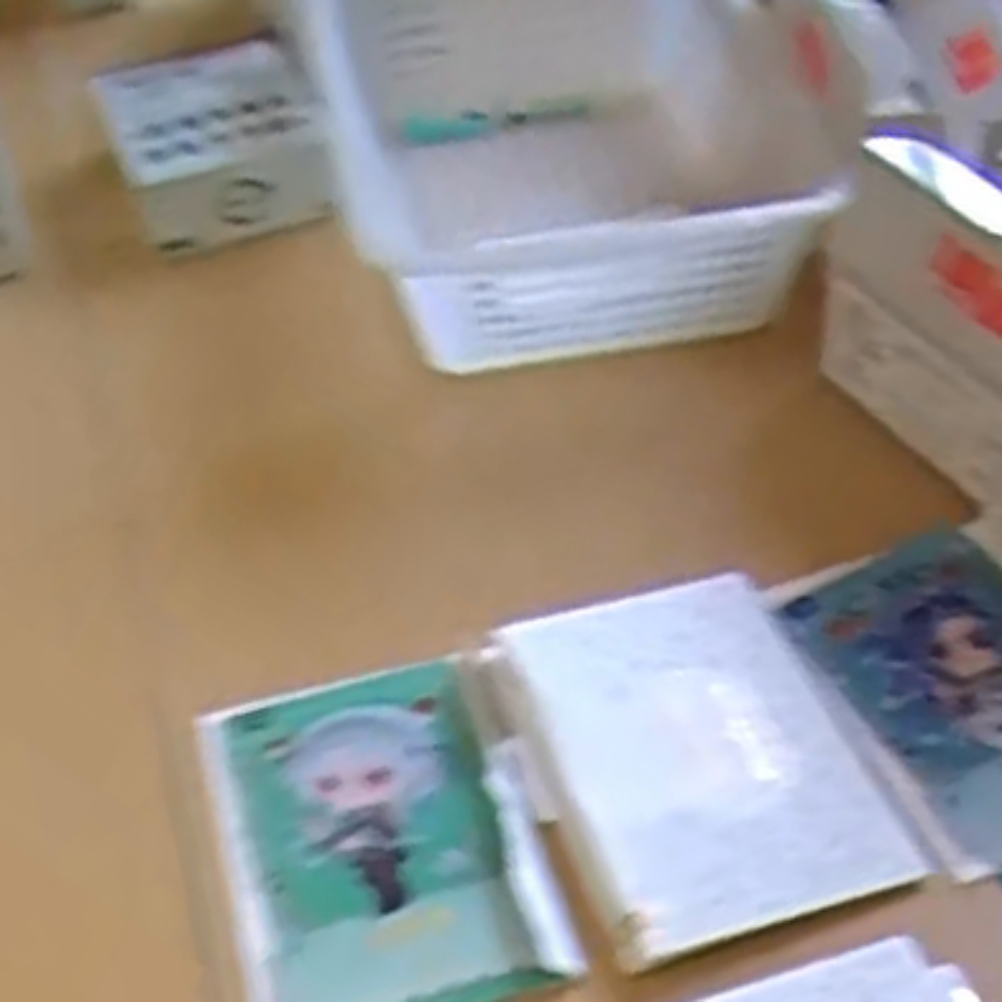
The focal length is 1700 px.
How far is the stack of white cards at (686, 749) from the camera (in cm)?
71.7
